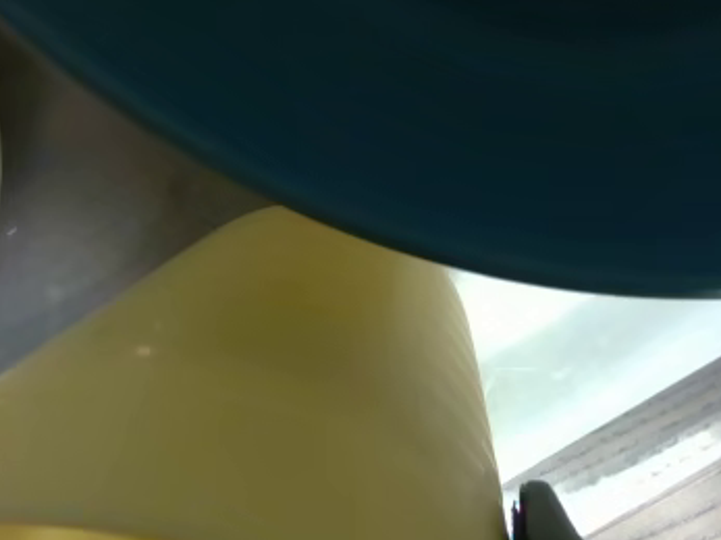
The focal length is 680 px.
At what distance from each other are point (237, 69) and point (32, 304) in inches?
4.82

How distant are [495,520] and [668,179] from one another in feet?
0.148

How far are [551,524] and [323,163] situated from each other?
0.046 metres

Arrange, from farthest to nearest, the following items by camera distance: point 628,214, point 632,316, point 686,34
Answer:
point 632,316
point 686,34
point 628,214

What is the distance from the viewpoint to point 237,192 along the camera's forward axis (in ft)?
0.523

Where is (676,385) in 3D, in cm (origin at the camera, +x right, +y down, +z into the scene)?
(7.8, 2.9, 15.6)

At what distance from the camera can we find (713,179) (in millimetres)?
69

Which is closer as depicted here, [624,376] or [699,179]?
[699,179]

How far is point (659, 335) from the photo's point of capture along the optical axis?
0.151 m

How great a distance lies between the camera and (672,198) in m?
0.067

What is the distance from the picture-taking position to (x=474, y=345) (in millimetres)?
155

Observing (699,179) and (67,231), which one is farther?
(67,231)

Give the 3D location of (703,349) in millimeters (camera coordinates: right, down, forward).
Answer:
(82, 19, 151)

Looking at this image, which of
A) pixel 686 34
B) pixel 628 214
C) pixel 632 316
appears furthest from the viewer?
pixel 632 316

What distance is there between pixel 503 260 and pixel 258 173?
0.88 inches

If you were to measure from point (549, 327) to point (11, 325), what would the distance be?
0.126 metres

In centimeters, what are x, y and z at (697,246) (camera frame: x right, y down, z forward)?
(3.2, -0.2, 6.1)

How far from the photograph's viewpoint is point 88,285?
169 mm

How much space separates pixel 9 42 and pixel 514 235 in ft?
0.445

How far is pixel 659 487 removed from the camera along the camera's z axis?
0.164m

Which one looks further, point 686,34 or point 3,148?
point 3,148

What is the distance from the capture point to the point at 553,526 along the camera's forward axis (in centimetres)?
7.2

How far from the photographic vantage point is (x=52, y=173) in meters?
0.163
